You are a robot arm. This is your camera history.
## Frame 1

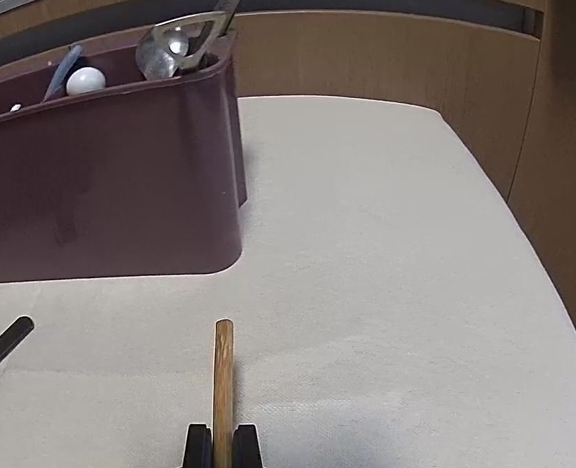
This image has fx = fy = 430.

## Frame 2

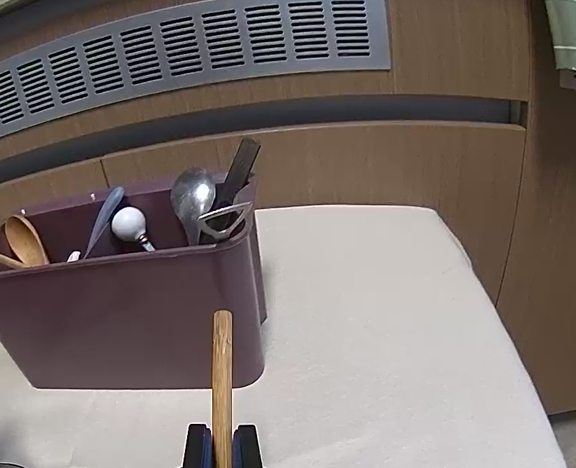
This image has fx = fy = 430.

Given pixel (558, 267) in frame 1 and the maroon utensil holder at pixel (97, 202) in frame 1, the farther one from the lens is pixel (558, 267) in frame 1.
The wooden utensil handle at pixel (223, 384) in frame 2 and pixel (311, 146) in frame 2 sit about 12.8 inches from each other.
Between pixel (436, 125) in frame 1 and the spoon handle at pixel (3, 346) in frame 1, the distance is 14.3 inches.
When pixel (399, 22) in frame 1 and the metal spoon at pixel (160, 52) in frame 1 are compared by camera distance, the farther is pixel (399, 22) in frame 1.
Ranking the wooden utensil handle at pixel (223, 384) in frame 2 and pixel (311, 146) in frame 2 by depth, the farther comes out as pixel (311, 146) in frame 2.
